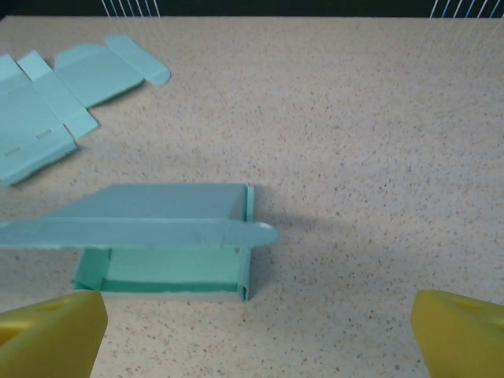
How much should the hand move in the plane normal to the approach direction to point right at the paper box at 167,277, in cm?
left 8.5 cm, down 13.4 cm
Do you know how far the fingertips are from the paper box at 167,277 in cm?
22.7 cm
